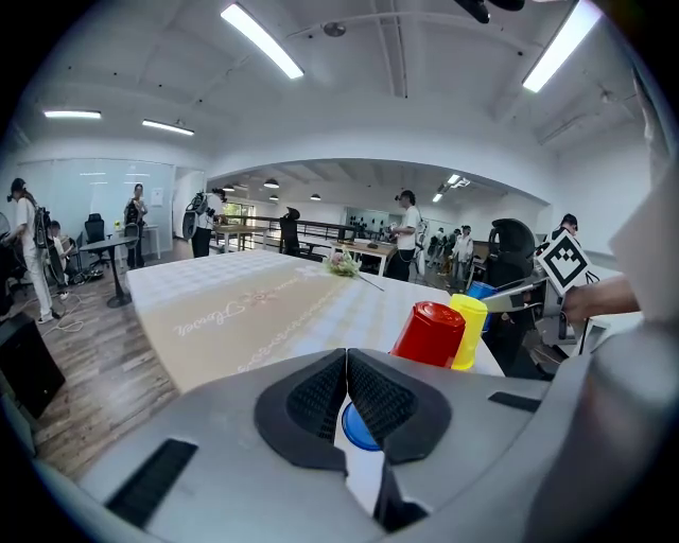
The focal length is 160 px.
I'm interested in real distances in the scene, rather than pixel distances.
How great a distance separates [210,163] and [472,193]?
746.8 centimetres

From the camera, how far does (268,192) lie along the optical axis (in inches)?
175.11

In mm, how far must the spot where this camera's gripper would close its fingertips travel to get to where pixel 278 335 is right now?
232

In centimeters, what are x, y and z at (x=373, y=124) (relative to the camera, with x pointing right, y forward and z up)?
(48.3, 196.2, 229.0)

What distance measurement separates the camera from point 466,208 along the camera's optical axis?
12.180ft

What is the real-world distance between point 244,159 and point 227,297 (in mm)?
4144

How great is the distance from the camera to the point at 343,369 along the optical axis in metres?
0.096

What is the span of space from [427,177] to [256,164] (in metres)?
4.204

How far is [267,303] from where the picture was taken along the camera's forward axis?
39.1 cm

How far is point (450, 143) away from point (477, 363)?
2.797 metres

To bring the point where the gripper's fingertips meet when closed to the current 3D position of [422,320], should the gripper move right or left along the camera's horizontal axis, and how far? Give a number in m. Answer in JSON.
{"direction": "right", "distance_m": 0.054}

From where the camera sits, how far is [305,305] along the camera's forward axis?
416 millimetres

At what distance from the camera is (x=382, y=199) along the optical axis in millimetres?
3984

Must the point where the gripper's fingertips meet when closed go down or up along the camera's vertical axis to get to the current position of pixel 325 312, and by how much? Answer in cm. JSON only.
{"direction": "down", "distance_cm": 5.2}

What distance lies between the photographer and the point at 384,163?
7.305ft

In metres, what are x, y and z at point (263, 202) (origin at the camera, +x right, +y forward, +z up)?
(-2.460, 4.469, 2.155)

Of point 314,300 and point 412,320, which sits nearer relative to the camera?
point 412,320

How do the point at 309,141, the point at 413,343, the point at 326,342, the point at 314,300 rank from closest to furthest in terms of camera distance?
the point at 413,343 < the point at 326,342 < the point at 314,300 < the point at 309,141

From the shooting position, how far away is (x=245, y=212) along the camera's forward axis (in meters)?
4.359

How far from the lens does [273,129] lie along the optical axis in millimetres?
2496

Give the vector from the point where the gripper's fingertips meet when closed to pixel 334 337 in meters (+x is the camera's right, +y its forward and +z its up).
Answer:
(-0.024, 0.199, -0.081)

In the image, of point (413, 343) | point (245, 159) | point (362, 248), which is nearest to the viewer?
point (413, 343)

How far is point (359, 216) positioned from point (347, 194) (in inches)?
28.52

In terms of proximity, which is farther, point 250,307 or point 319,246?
point 319,246

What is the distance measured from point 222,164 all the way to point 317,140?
9.504 feet

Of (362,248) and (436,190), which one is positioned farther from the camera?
(436,190)

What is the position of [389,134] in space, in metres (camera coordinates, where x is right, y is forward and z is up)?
(0.708, 1.937, 2.074)
